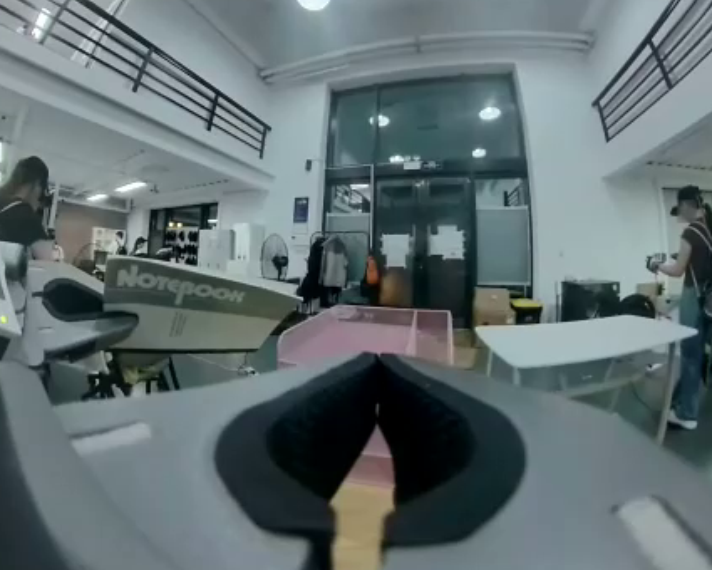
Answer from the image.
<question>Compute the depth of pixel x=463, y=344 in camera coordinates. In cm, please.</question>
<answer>roughly 305.6 centimeters</answer>
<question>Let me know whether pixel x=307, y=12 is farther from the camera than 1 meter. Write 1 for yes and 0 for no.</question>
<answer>1</answer>
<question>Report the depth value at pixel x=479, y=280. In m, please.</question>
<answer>roughly 3.488 meters</answer>
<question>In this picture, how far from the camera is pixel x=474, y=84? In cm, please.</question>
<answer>roughly 309.3 centimeters</answer>
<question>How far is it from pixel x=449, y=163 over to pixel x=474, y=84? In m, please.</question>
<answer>roughly 1.598 meters</answer>
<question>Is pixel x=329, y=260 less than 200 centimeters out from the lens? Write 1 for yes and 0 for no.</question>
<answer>0</answer>
